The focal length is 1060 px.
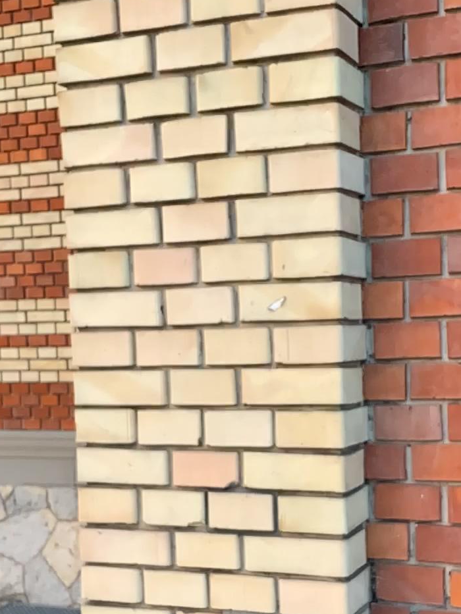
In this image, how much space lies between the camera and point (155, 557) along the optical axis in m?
1.81

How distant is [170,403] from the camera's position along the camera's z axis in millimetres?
1800

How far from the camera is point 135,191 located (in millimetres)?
1829

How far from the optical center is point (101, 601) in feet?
6.10

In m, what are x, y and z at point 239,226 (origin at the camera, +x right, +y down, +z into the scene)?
(0.02, -0.13, 1.75)

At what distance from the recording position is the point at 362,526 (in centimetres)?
179

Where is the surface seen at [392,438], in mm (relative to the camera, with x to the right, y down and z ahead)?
(276, 223, 1777)

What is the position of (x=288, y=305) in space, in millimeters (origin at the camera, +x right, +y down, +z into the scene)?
(94, -3, 1709)

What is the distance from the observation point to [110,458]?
1847mm

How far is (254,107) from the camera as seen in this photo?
1.74 meters

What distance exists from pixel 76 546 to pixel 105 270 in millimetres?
499

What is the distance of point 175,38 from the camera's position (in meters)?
1.80

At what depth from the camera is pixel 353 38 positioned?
1.81 meters
